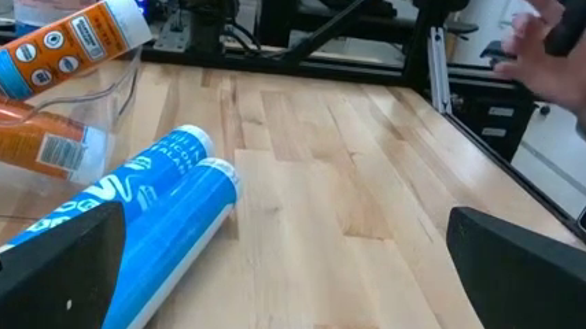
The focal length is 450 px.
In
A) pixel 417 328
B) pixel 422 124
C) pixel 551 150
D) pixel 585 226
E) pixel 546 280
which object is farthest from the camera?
pixel 551 150

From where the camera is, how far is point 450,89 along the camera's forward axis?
788 millimetres

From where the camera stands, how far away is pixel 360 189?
0.45 metres

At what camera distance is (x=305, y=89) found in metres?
0.67

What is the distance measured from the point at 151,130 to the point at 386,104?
1.150 feet

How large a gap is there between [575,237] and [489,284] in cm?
41.2

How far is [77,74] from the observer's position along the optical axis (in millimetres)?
351

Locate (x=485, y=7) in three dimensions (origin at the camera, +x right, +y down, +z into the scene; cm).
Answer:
(159.9, -132.1, 381.5)

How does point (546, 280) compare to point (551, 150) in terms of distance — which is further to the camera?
point (551, 150)

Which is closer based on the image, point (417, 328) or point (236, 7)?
point (417, 328)

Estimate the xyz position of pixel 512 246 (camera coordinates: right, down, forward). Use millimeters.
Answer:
(42, 16, 91)

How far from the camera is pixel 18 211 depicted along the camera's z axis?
31.9 centimetres

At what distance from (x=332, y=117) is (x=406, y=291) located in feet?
1.02

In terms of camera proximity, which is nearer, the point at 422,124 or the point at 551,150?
the point at 422,124

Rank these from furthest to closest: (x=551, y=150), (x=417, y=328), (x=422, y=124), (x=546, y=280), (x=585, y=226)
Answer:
(x=551, y=150)
(x=422, y=124)
(x=585, y=226)
(x=417, y=328)
(x=546, y=280)

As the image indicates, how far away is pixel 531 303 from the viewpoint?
0.285ft

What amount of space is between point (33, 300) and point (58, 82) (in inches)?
12.94

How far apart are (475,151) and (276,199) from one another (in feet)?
0.96

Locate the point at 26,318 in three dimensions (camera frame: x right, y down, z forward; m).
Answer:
(-0.040, 0.023, 0.064)

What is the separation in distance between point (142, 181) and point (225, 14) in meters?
0.46

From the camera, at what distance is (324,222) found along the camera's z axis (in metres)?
0.39

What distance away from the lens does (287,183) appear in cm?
43.4

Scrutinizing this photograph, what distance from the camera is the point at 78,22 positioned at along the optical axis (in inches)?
13.22
